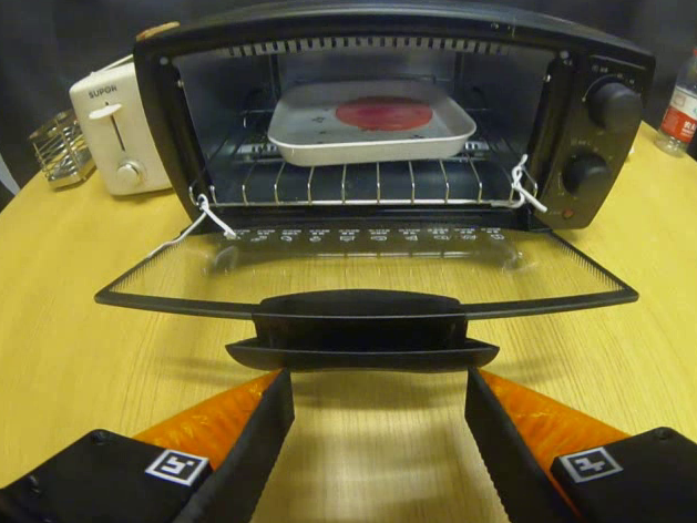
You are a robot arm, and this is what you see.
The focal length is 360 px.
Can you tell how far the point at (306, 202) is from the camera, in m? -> 0.272
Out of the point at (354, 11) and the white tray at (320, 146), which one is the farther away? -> white tray at (320, 146)
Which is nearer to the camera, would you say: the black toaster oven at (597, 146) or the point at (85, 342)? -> black toaster oven at (597, 146)
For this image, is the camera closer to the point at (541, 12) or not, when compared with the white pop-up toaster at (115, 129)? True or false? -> false
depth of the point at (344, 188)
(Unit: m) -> 0.278
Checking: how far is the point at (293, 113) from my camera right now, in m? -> 0.320
